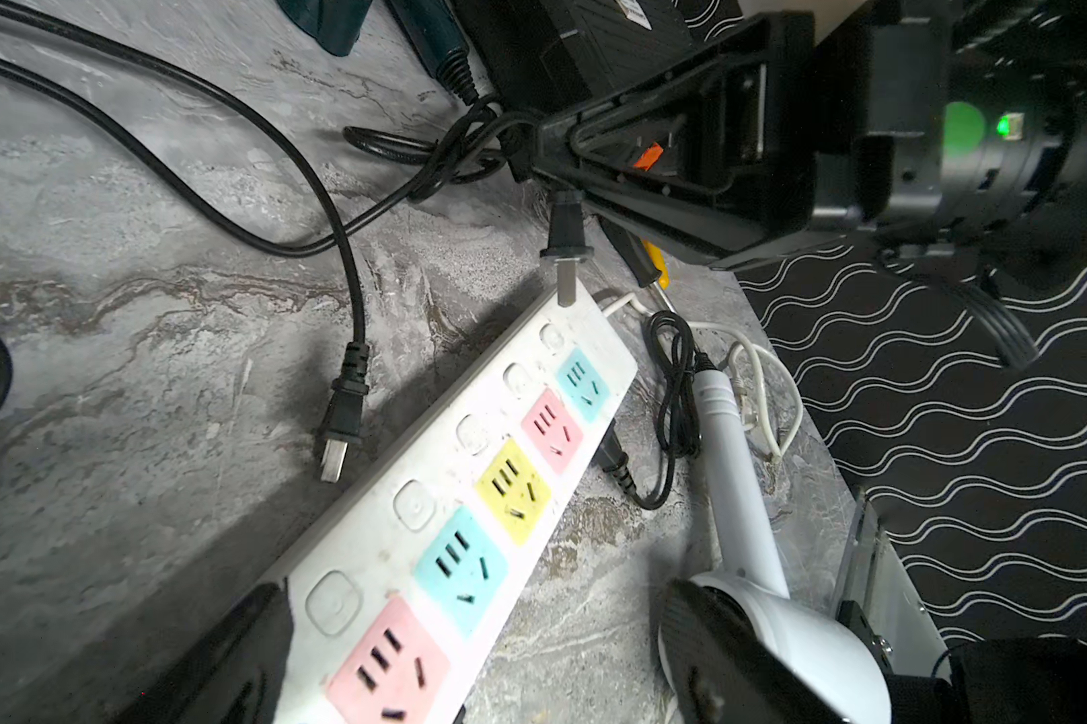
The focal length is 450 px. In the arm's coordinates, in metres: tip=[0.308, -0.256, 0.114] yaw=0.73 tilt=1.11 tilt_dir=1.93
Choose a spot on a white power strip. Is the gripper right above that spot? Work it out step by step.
White power strip: pixel (405, 573)
Spot straight below the gripper: (347, 615)
Offset right in the picture ≈ 0.019 m
Offset up in the picture ≈ 0.012 m
Picture right, in the arm's axes = (cos(yaw), sin(yaw)) = (cos(0.73), sin(0.73)) = (0.745, 0.667)
Picture up, in the arm's axes = (-sin(yaw), cos(yaw)) = (-0.667, 0.745)
Move = offset right × picture right + offset up × picture up = 0.019 × (0.745, 0.667) + 0.012 × (-0.667, 0.745) = (0.006, 0.022) m
Target = tip + move = (0.308, -0.256) + (0.006, 0.022) = (0.314, -0.234) m
Distance to move = √(0.006² + 0.022²) = 0.023 m
Lined up (within 0.02 m)? 0.023 ≥ 0.02, so no
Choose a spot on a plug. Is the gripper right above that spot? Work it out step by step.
Plug: pixel (343, 419)
Spot straight below the gripper: (347, 615)
Offset right in the picture ≈ -0.009 m
Offset up in the picture ≈ 0.064 m
Picture right, in the arm's axes = (cos(yaw), sin(yaw)) = (cos(0.73), sin(0.73)) = (0.745, 0.667)
Picture up, in the arm's axes = (-sin(yaw), cos(yaw)) = (-0.667, 0.745)
Move = offset right × picture right + offset up × picture up = -0.009 × (0.745, 0.667) + 0.064 × (-0.667, 0.745) = (-0.049, 0.042) m
Target = tip + move = (0.308, -0.256) + (-0.049, 0.042) = (0.259, -0.214) m
Distance to move = √((-0.049)² + 0.042²) = 0.065 m
Lined up (within 0.02 m)? 0.065 ≥ 0.02, so no
